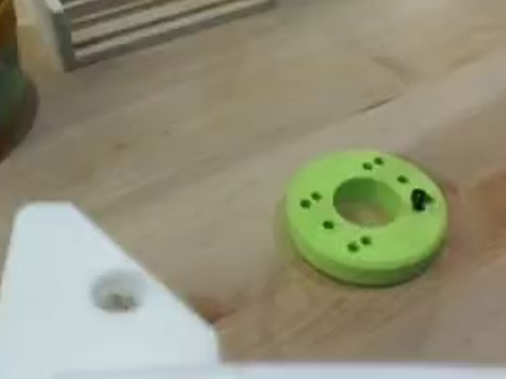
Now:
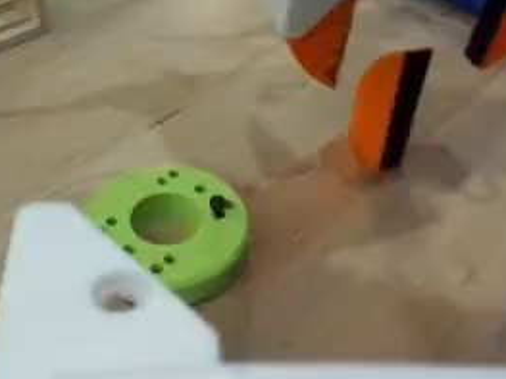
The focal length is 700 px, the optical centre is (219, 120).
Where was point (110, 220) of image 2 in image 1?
[314, 195]
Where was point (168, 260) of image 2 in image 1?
[364, 241]
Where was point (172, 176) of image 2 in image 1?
[377, 162]
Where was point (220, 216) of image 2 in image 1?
[419, 209]
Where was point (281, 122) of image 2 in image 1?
[493, 125]
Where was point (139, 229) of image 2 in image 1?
[340, 208]
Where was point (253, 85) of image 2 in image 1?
[468, 84]
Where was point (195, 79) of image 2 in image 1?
[409, 70]
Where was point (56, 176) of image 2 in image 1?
[269, 144]
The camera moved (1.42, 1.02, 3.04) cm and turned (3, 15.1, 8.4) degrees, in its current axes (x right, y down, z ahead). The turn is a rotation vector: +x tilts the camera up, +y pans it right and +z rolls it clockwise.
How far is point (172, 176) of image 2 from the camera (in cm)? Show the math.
Match in image 1: (377, 162)
Lens distortion: small
With the camera's turn undone = (377, 162) rotated by (-3, -15.1, -8.4) degrees = (198, 188)
Parallax in x = 198 - 172 = 26 px
Pixels from centre = 198 - 219 = -21 px
Depth = (focal length * move right - pixels from centre * move ahead) / parallax = (700 * 1.42 - (-21) * 3.04) / 26 = (994 - (-63.84)) / 26 = 1057.84 / 26 = 40.7 cm
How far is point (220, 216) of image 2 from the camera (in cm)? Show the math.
Match in image 1: (419, 209)
Lens distortion: small
With the camera's turn undone = (419, 209) rotated by (-3, -15.1, -8.4) degrees = (244, 226)
Parallax in x = 244 - 220 = 24 px
Pixels from centre = 244 - 219 = 25 px
Depth = (focal length * move right - pixels from centre * move ahead) / parallax = (700 * 1.42 - 25 * 3.04) / 24 = (994 - 76) / 24 = 918 / 24 = 38.2 cm
